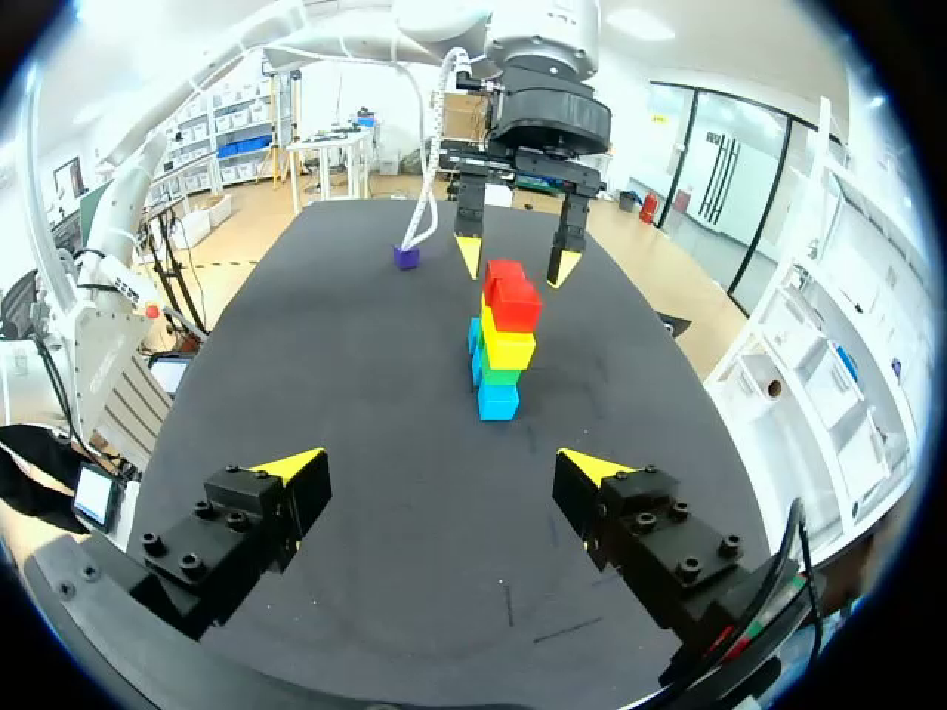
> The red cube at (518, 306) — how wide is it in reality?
approx. 3.7 cm
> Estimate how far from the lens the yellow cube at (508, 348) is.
approx. 23.8 cm
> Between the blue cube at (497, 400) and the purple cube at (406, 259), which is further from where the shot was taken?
the purple cube
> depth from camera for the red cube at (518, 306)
approx. 22.6 cm
